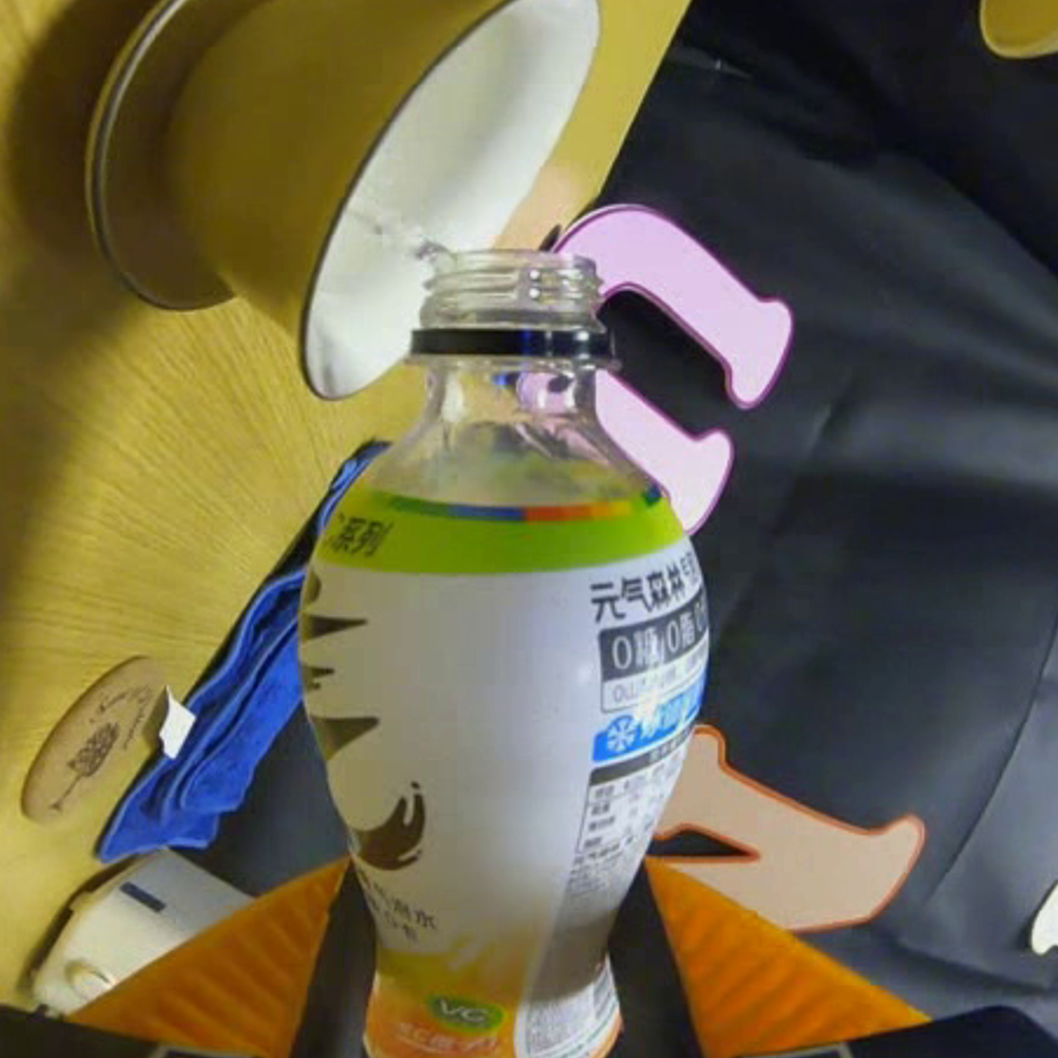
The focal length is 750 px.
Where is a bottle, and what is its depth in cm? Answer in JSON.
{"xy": [500, 613], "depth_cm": 8.6}
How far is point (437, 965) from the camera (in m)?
0.104
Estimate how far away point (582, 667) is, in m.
0.087
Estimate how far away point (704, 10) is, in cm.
58.8
